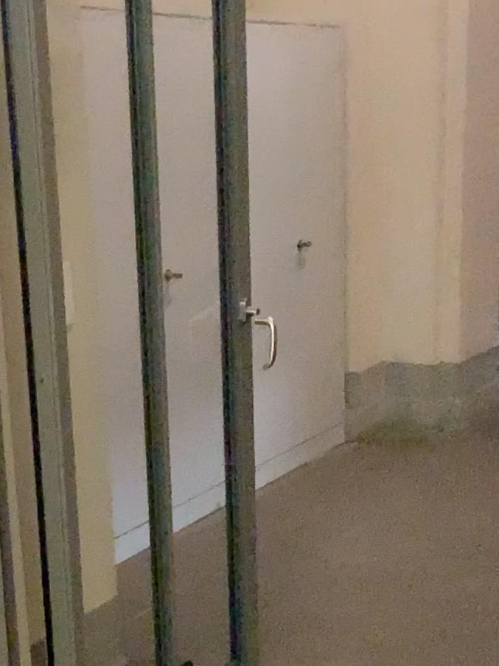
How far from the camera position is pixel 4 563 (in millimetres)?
2390

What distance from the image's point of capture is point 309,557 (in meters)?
4.11

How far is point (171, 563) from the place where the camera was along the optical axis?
2.82 metres

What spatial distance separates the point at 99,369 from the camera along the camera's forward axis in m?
2.84

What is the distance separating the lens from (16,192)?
224cm

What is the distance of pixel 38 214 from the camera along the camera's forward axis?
2277 millimetres

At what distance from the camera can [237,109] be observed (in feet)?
9.53

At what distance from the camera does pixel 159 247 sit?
10.7 ft

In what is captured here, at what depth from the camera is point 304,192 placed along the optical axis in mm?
5039
